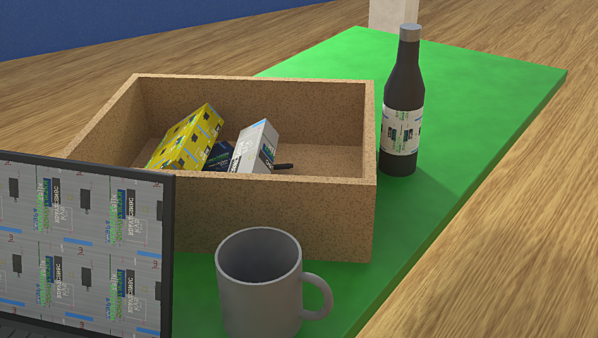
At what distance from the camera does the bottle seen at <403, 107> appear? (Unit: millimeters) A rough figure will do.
Roughly 784 mm.
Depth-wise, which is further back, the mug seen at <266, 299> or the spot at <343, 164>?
The spot at <343, 164> is the farther one.
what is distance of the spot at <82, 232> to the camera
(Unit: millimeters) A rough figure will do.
552 mm.
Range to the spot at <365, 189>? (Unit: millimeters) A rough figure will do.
Around 624 mm.
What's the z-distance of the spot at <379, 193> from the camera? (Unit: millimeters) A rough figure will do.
813 mm, roughly.
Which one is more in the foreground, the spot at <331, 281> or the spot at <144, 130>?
I'd say the spot at <331, 281>.
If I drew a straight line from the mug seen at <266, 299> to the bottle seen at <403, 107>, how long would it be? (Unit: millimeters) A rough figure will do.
About 377 mm apart.
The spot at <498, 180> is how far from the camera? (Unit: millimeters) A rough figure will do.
2146 mm from the camera.
